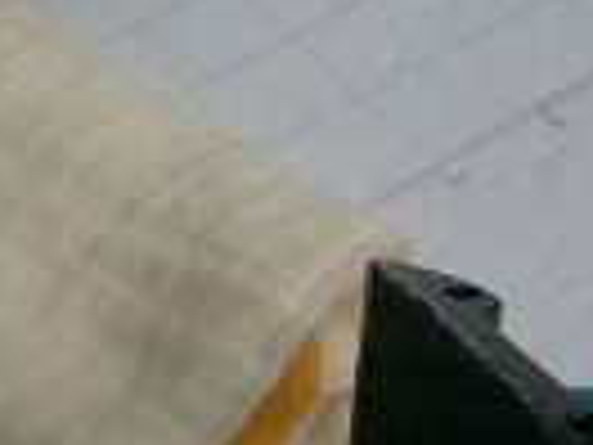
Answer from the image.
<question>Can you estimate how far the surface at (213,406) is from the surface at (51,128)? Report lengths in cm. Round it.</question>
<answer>Estimated: 6 cm.</answer>
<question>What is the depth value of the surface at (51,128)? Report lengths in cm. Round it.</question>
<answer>I'd say 14 cm.</answer>
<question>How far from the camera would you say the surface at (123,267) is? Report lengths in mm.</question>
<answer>120 mm, roughly.</answer>
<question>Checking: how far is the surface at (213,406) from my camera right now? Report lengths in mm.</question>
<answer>The depth is 102 mm.</answer>
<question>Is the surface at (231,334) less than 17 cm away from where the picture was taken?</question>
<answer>yes</answer>
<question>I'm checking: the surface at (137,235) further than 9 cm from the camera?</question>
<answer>yes</answer>
